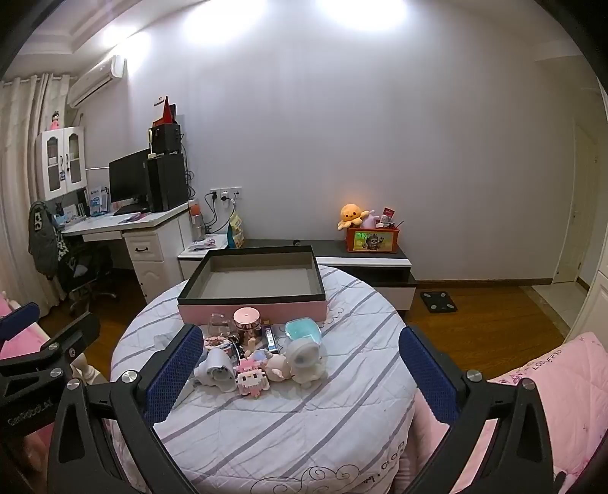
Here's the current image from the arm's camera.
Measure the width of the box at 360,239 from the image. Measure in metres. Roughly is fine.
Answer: about 0.15 m
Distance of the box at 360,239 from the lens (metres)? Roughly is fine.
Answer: about 1.41 m
